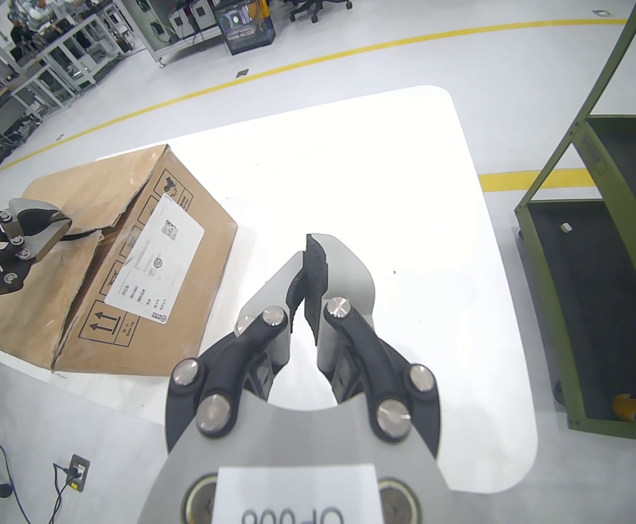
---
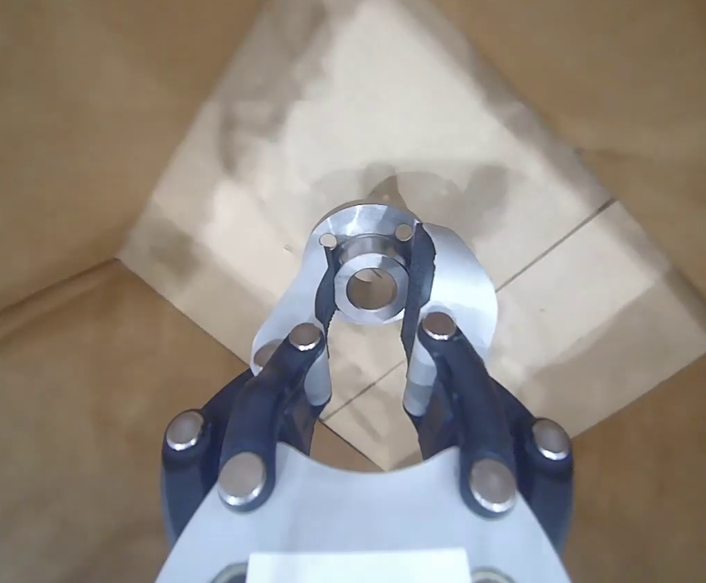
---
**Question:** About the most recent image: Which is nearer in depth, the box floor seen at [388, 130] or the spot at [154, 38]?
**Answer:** The spot at [154, 38]

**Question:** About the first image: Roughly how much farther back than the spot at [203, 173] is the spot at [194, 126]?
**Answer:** 141 cm

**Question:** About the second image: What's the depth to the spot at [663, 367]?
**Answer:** 17 cm

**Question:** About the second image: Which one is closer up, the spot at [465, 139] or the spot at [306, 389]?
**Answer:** The spot at [306, 389]

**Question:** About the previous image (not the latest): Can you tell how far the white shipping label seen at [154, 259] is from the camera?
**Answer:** 25 cm

